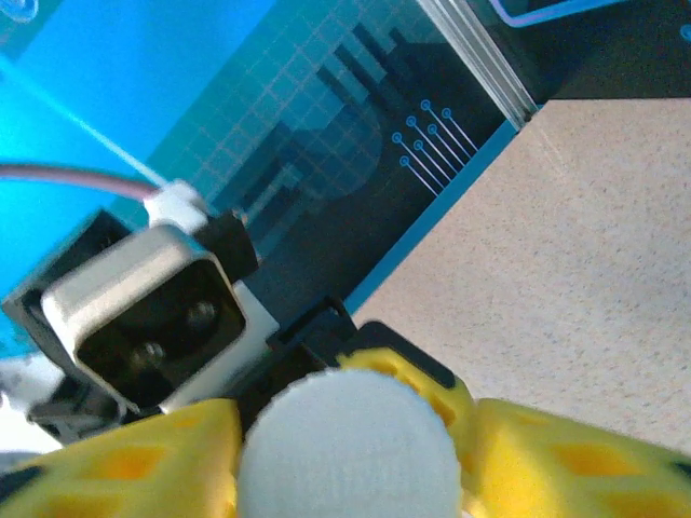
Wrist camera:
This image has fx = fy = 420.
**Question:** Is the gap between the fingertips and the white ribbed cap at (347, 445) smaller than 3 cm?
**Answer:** Yep.

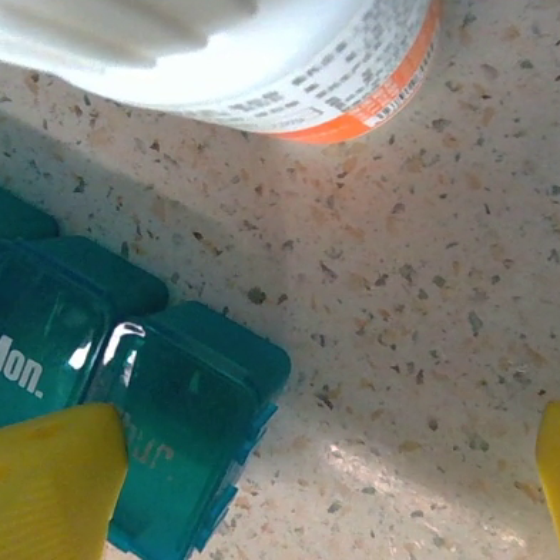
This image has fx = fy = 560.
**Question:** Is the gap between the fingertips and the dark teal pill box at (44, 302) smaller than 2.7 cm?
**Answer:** Nope.

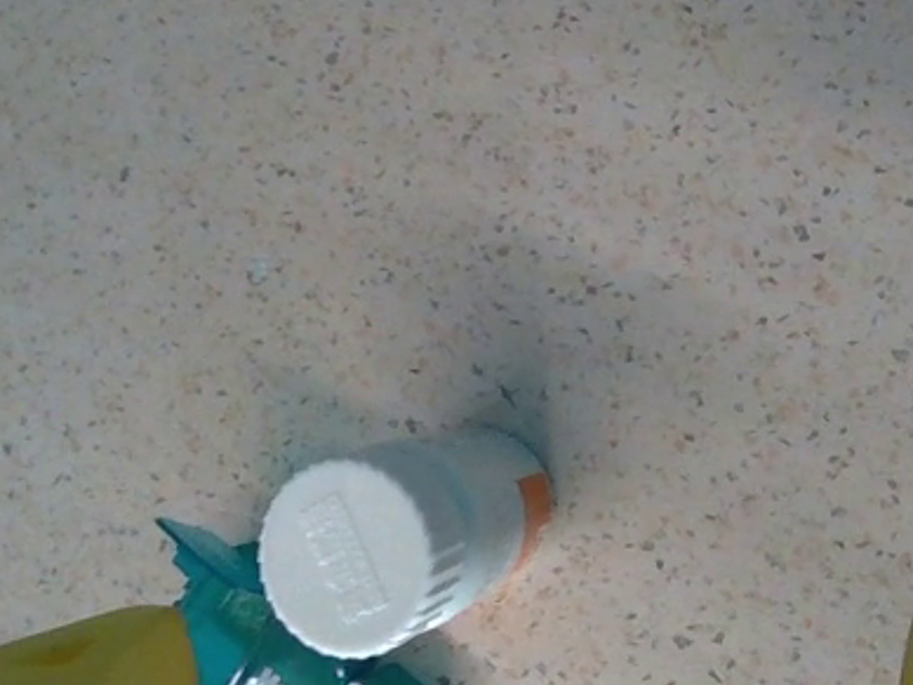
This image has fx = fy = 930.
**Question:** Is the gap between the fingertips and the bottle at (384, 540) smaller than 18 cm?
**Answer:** Yep.

